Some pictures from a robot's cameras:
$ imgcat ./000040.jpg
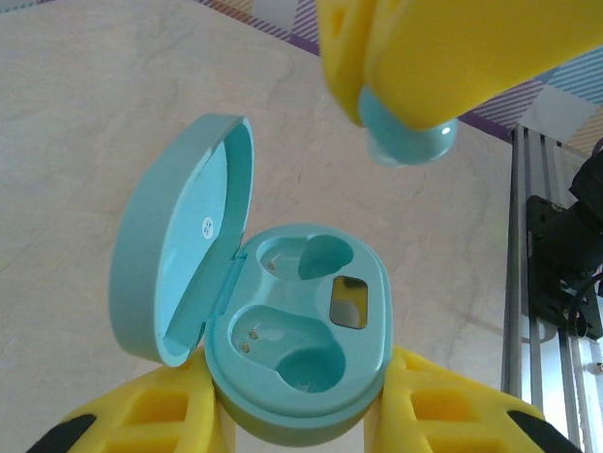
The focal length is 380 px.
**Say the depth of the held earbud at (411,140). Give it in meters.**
0.070 m.

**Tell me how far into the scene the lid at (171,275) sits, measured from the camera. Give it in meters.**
0.078 m.

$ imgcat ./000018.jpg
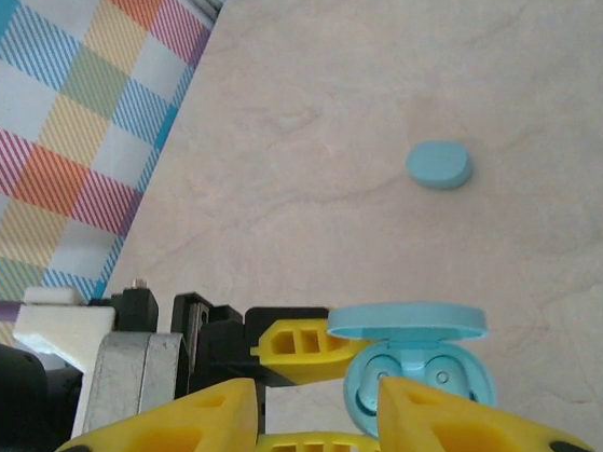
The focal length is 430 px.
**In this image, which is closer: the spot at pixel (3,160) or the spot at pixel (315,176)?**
The spot at pixel (315,176).

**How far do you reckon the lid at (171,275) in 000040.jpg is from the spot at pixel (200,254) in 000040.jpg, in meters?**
0.016 m.

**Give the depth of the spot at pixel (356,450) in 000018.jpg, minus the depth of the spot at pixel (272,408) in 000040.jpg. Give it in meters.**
0.098 m.

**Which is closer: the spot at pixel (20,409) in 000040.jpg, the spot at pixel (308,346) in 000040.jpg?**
The spot at pixel (308,346) in 000040.jpg.

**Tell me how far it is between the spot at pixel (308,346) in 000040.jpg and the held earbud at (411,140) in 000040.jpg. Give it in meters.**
0.046 m.

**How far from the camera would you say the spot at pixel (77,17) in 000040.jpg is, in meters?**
0.537 m.

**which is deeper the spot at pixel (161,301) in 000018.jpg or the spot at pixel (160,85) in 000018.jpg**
The spot at pixel (160,85) in 000018.jpg.

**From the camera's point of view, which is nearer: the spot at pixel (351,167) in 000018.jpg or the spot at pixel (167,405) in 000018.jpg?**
The spot at pixel (167,405) in 000018.jpg.

